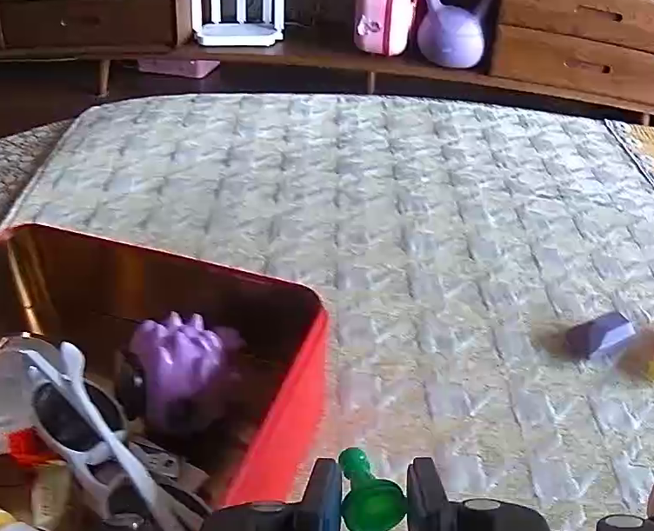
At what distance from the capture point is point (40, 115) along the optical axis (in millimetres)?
1729

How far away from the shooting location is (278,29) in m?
1.74

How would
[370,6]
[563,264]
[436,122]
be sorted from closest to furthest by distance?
[563,264]
[436,122]
[370,6]

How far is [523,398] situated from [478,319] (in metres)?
0.06

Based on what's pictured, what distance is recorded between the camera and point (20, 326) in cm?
33.6

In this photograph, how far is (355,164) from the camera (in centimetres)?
50.5

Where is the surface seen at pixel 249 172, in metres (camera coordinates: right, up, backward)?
(-0.059, 0.071, -0.489)

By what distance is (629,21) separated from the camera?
1.43m

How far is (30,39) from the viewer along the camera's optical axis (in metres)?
1.71

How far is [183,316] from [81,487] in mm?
108

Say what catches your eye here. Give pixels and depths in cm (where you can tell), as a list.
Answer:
- long wooden sideboard [293,19]: 184.9 cm
- purple spiky toy [184,362]: 26.0 cm
- small green peg [367,497]: 13.7 cm
- red tin box [293,428]

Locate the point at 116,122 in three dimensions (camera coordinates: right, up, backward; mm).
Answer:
(-181, 124, -531)

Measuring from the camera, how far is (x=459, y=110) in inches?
23.53

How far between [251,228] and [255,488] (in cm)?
23.8

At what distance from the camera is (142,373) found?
0.26 meters

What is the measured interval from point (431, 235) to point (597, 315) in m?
0.12

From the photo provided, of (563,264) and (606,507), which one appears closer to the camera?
(606,507)

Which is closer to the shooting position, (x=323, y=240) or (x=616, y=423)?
(x=616, y=423)
